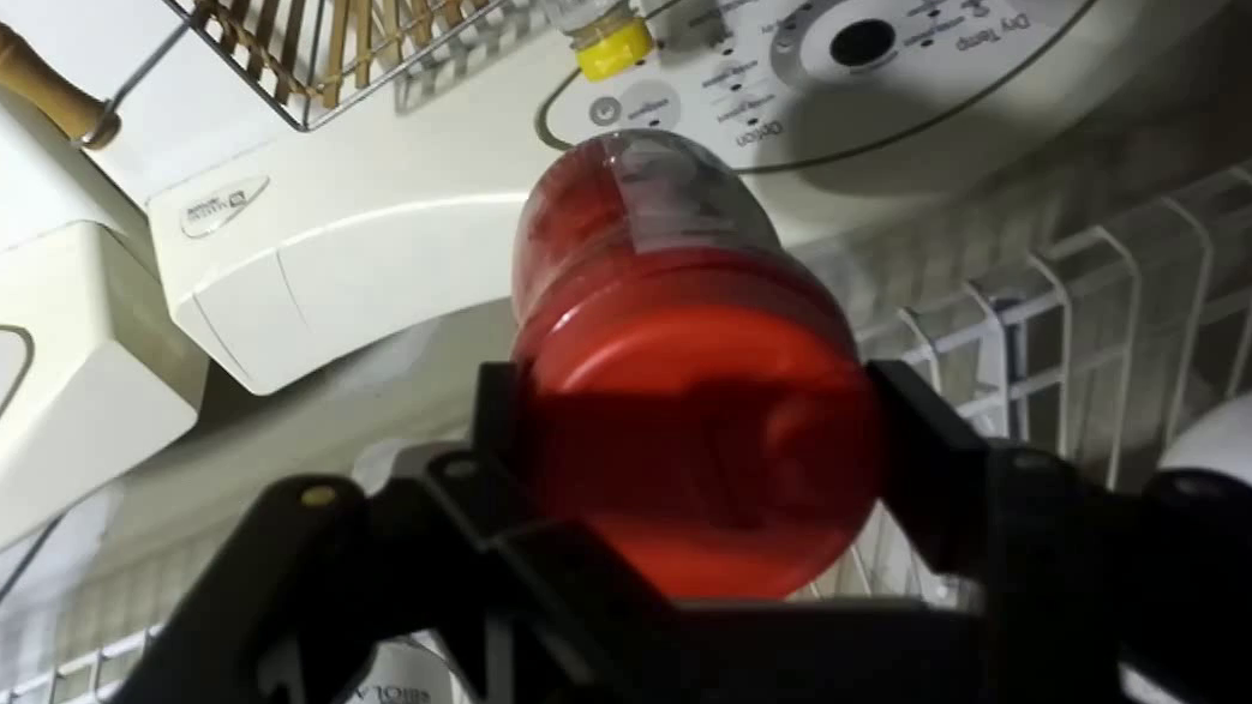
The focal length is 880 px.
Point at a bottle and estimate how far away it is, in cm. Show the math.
Position in the image: (700, 443)
Opposite edges: (518, 366), (860, 362)
Apparent size = sqrt((860 - 518)**2 + (366 - 362)**2) = 342 px
Physical size ~ 5.8 cm
Depth = focal length * physical size / apparent size = 880 * 5.8 / 342 = 14.9 cm
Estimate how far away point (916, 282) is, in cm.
54.4
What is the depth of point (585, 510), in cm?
15.0
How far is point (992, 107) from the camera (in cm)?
46.2
